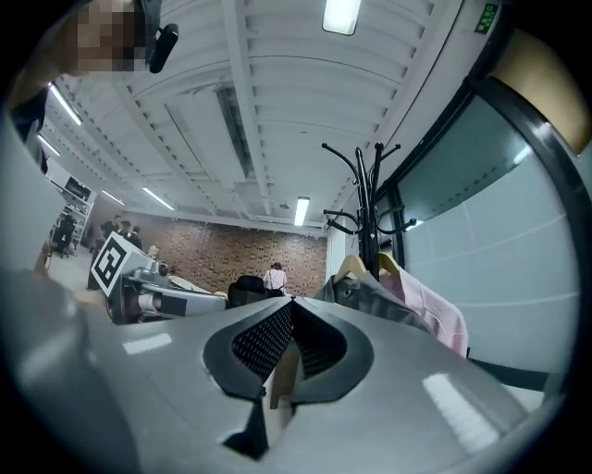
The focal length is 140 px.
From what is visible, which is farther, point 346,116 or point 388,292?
point 346,116

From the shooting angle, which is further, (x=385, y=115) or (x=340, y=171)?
(x=340, y=171)

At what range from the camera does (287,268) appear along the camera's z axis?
362.2 cm

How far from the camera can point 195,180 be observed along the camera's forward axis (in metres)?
2.724

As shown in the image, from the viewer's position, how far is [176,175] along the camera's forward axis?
7.253 ft

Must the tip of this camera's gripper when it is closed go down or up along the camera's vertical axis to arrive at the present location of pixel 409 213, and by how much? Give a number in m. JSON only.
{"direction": "up", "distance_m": 0.287}

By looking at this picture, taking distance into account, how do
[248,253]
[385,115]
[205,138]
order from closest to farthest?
[385,115] < [205,138] < [248,253]

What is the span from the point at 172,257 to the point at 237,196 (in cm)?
318.6

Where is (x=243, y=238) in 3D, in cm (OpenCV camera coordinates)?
(-145.5, 15.9, 384.2)

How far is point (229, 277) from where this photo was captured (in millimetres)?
3465

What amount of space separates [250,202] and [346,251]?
8.298 ft

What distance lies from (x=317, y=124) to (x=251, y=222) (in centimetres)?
313.0

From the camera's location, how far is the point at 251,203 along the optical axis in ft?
11.261

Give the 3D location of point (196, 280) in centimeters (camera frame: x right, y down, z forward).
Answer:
(-278.3, 134.1, 337.1)

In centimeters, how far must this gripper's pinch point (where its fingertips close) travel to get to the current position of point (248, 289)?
156.6

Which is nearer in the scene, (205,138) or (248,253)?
(205,138)

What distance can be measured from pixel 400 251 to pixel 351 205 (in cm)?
141.7

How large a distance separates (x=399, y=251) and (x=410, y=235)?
8.93 inches

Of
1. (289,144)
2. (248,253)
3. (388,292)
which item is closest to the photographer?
(388,292)

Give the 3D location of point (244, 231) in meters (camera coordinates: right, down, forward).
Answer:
(-1.451, -0.027, 3.908)

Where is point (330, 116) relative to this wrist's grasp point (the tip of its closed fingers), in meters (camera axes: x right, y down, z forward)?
(0.422, -1.399, 1.201)

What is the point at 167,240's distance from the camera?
3.675 metres

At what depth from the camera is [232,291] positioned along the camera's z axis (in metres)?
1.450

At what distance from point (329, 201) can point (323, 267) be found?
176.4 centimetres

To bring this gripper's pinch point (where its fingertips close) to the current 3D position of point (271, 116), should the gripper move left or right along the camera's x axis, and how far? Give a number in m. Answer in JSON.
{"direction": "left", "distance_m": 0.273}

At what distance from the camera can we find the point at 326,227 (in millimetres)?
3793

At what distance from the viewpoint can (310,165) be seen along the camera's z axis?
210.1cm
